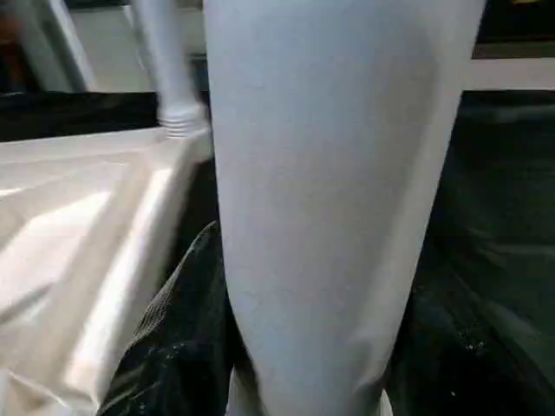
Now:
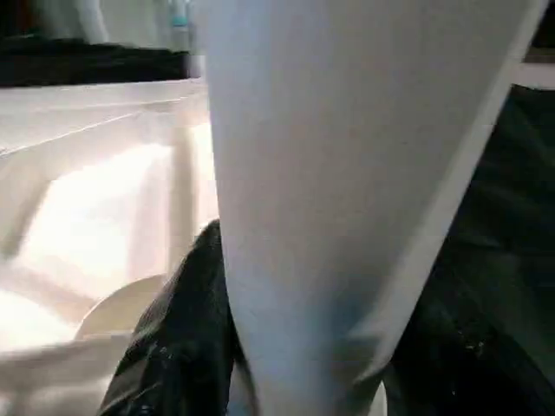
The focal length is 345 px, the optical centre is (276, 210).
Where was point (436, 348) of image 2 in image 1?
on the gripper
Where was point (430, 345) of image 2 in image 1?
on the gripper
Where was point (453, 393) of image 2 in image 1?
on the gripper
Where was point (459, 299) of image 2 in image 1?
on the gripper
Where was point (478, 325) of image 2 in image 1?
on the gripper
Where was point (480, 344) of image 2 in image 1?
on the gripper
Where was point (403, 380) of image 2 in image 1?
on the gripper
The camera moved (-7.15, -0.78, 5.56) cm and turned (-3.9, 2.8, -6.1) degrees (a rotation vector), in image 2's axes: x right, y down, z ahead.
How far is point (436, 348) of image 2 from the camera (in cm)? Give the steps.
In image 1: it moves with the camera, so can't triangulate
Depth by eye: about 6.4 cm
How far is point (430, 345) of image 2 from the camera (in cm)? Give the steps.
In image 1: it moves with the camera, so can't triangulate
Depth by eye: about 6.5 cm
